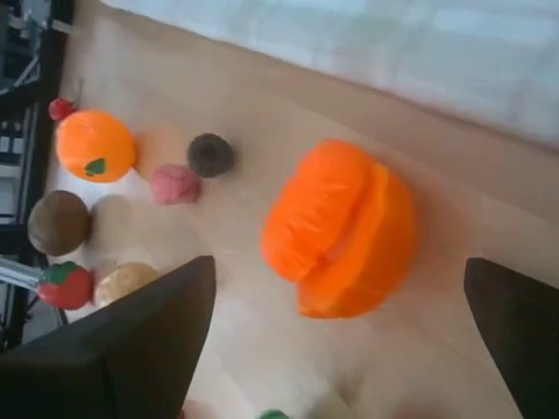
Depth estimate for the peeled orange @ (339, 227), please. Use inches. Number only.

4.2

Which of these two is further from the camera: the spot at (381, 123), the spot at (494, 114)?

spot at (381, 123)

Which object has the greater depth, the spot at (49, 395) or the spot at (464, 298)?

spot at (464, 298)

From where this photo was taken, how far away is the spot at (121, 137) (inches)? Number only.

11.4

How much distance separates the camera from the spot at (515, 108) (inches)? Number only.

3.6

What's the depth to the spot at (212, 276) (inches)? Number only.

3.9

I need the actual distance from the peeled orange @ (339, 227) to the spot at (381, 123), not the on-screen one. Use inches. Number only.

2.1

